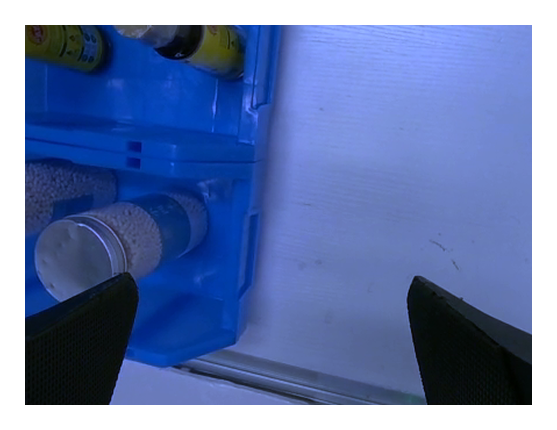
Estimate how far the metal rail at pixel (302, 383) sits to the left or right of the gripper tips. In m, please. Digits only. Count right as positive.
+0.017
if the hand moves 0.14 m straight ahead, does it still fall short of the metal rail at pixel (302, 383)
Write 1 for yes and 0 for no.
0
